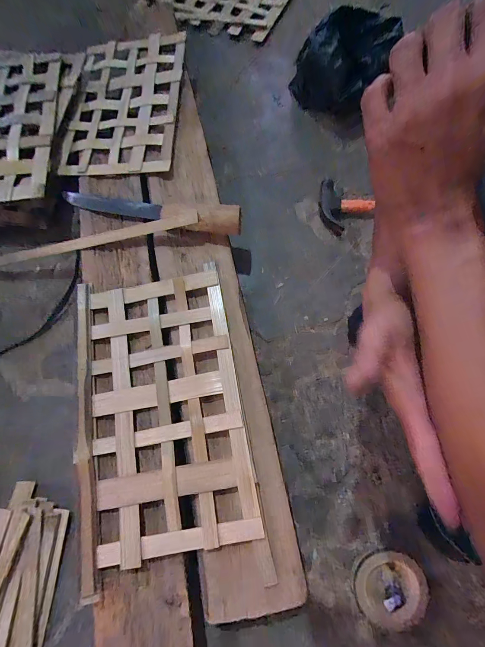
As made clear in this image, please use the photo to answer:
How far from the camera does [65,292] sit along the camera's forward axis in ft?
1.663

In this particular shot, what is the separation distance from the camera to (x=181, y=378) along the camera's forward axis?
39.3 cm

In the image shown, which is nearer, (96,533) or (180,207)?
(96,533)

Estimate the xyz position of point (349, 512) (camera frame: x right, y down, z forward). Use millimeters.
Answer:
(147, 258, 393)

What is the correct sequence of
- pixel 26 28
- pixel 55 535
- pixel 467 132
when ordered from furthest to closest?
pixel 26 28
pixel 55 535
pixel 467 132

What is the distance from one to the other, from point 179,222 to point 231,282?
123 mm

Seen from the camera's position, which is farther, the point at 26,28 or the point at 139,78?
the point at 26,28

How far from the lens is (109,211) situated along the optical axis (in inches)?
19.17

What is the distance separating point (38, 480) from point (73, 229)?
438 millimetres

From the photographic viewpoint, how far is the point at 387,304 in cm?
22.9

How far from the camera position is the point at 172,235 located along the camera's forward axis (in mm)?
459

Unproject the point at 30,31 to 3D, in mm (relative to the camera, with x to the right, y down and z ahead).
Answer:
(-585, -803, 791)

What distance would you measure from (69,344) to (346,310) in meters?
0.463

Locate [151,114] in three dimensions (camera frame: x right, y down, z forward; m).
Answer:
(-0.172, -0.395, 0.543)

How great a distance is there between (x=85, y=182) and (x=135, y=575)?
59.4 centimetres

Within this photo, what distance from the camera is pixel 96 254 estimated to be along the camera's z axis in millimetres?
472

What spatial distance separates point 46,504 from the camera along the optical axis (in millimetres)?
395

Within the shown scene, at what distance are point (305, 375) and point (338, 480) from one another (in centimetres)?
15.2

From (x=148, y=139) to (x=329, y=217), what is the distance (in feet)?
1.186

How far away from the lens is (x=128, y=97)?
565 millimetres

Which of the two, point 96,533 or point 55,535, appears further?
point 55,535

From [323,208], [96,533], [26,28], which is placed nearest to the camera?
[96,533]

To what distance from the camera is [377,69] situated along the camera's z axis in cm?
57.7
